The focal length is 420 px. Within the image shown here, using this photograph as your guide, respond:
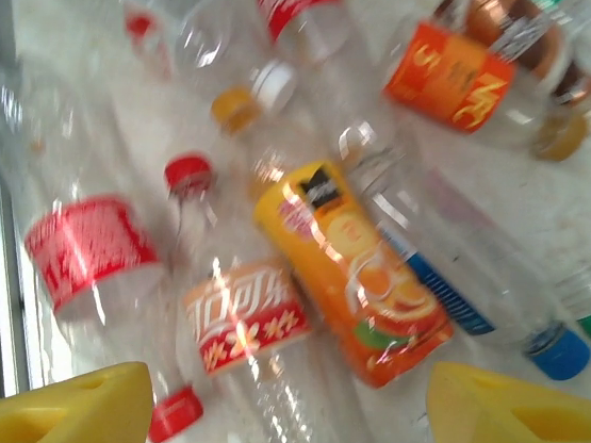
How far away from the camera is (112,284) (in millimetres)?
207

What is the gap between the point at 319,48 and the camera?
0.960 ft

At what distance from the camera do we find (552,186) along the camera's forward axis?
333 mm

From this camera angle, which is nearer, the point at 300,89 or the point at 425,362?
the point at 425,362

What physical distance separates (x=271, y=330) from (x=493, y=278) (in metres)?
0.178

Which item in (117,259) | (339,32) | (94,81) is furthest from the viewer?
(94,81)

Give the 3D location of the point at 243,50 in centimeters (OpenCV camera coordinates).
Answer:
(-3.8, -12.3, 30.1)

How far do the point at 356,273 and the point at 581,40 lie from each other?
13.97 inches

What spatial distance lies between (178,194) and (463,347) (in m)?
0.210

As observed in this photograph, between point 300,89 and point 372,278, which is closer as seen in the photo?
point 372,278

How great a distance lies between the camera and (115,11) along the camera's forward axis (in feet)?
1.128

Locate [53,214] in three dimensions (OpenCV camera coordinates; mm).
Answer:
(-125, -4, 214)

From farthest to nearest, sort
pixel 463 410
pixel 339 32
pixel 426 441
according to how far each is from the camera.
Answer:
pixel 339 32
pixel 426 441
pixel 463 410

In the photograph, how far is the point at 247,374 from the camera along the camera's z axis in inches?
9.95

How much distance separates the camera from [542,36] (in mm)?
316

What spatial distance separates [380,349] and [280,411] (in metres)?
0.080

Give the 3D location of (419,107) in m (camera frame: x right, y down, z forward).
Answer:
(0.092, -0.085, 0.313)

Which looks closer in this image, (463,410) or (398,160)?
(463,410)

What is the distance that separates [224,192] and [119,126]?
9.4cm

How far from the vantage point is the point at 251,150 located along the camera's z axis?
0.292 metres

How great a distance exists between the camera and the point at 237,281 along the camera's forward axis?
0.213 meters

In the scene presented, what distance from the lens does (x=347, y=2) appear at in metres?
0.378

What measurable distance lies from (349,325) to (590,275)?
17.0cm
